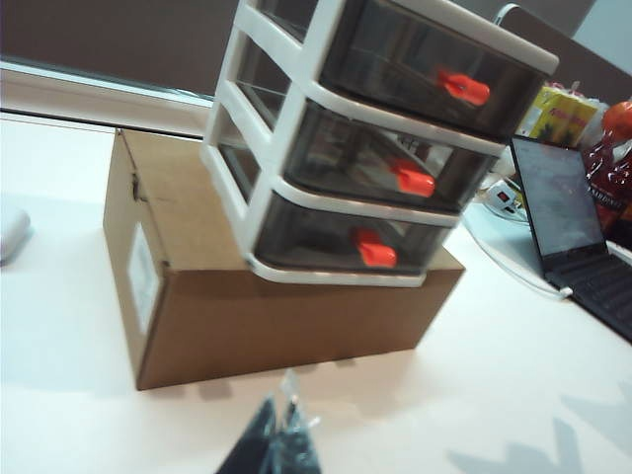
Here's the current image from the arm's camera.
Does a leftward nudge carry the box at pixel (202, 320) away from the centre or toward the centre of the image?
Answer: away from the centre
For the part of the box at pixel (202, 320) to be deleted by the crop, which half of the frame should be trimmed off, right or left?
Answer: left
